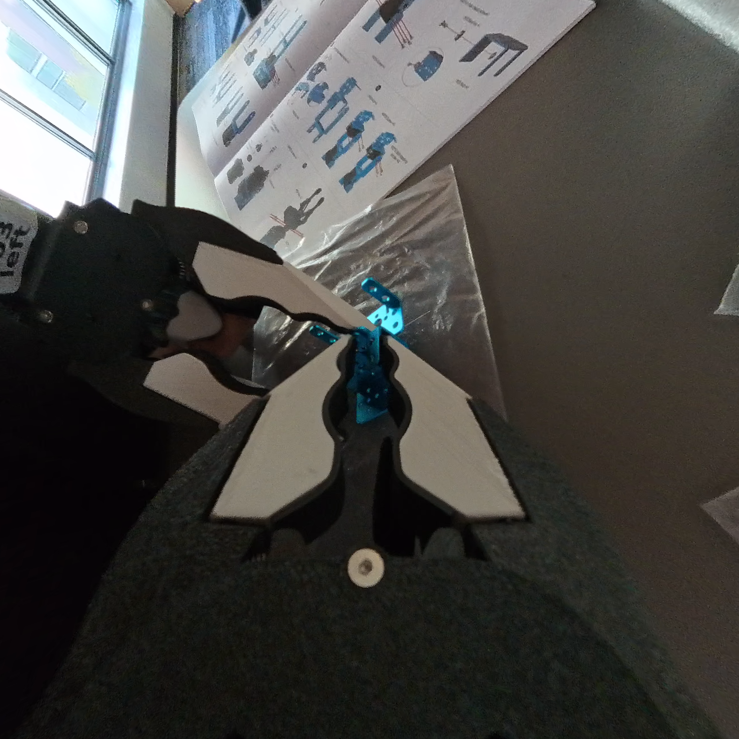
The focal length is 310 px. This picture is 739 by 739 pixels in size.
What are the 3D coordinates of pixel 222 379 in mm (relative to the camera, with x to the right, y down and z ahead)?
(-74, 5, 157)

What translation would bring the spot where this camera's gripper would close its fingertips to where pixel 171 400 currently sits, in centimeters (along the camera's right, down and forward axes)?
(-9.5, 3.0, -0.2)

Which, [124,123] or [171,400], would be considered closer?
[171,400]

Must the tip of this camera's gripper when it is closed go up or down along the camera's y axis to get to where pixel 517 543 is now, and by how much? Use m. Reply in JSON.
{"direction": "down", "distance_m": 0.048}

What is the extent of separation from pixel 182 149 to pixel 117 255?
1.341 ft

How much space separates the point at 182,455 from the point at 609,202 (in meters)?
0.337

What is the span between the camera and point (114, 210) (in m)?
0.141

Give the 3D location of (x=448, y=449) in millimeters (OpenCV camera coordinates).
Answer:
(20, 20, 78)

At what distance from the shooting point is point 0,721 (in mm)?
154

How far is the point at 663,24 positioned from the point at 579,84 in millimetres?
41

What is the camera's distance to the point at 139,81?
7.901ft

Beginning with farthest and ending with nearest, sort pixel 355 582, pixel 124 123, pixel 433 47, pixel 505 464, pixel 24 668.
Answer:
pixel 124 123 → pixel 433 47 → pixel 24 668 → pixel 505 464 → pixel 355 582

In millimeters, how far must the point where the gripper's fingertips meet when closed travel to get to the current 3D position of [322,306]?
28

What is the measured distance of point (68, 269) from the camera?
14.0cm

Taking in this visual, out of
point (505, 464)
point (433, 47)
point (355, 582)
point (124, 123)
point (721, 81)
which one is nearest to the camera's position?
point (355, 582)

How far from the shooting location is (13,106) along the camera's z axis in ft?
5.834

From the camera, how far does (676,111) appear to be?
148 mm

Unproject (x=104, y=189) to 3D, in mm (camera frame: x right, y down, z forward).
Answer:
(-1790, -1211, 2092)

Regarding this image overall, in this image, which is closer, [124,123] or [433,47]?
[433,47]

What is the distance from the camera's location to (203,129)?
0.396 m

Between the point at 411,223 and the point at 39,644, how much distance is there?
1.082 ft

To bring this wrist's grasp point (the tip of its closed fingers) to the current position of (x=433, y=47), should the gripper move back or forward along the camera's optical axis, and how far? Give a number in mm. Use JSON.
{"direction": "forward", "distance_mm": 85}

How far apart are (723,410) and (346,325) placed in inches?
6.05

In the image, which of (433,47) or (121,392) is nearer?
(121,392)

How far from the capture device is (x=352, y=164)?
25.1 centimetres

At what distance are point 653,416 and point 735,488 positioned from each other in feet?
0.103

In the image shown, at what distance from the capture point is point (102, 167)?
211.3 centimetres
